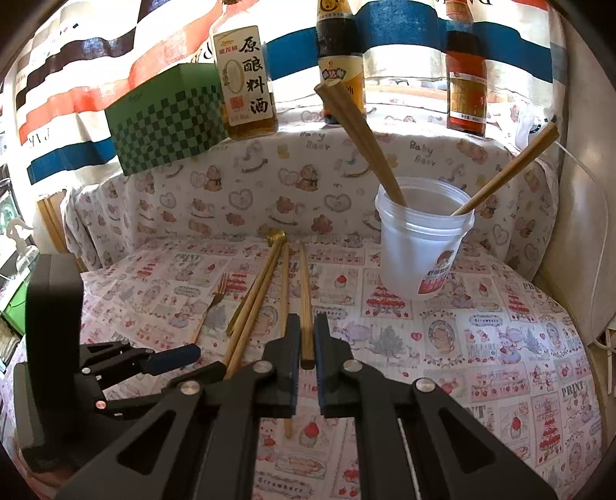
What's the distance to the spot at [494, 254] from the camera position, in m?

0.273 meters

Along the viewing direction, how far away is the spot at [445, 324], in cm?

19.5 centimeters

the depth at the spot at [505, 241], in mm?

252 millimeters

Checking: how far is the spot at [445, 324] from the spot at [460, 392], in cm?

7.3 centimeters

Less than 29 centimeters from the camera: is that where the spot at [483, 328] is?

Yes

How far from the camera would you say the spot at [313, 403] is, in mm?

156 millimeters

